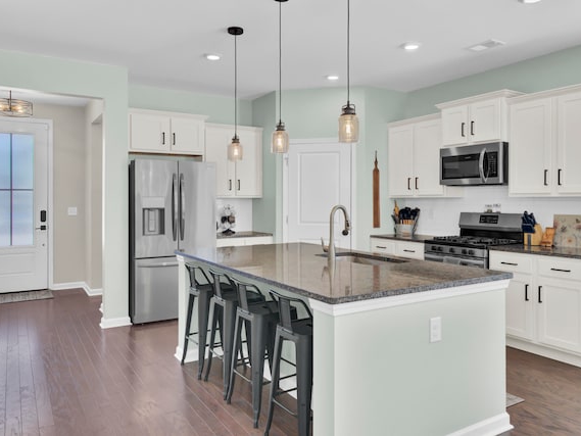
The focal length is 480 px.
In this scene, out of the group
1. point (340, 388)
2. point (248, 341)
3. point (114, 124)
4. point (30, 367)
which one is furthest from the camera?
point (114, 124)

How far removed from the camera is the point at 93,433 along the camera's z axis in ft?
8.91

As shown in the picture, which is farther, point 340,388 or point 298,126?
point 298,126

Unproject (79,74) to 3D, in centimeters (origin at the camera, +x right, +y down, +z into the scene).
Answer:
(-211, -144, 481)

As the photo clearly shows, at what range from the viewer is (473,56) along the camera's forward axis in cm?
452

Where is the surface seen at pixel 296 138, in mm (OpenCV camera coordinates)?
(79, -1008, 6012)

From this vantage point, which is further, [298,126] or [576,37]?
[298,126]

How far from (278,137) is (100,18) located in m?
1.71

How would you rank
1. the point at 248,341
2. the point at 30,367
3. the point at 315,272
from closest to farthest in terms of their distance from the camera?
the point at 315,272
the point at 248,341
the point at 30,367

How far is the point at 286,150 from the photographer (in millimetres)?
3417

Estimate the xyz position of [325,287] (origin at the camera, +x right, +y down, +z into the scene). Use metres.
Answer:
(0.17, 0.33, 2.26)

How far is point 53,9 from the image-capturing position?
3.55 metres

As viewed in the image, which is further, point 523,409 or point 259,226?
point 259,226

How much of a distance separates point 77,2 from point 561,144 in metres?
3.97

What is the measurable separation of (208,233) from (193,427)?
2851 mm

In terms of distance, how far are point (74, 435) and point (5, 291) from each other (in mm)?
4829

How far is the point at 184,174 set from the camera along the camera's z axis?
5.25 m

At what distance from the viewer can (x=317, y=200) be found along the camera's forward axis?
5957 millimetres

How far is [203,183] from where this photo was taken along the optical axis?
5353 mm

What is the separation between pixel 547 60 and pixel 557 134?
0.88 metres

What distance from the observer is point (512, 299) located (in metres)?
4.11

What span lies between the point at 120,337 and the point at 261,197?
2.59 m

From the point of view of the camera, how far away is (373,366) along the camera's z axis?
2.24 m
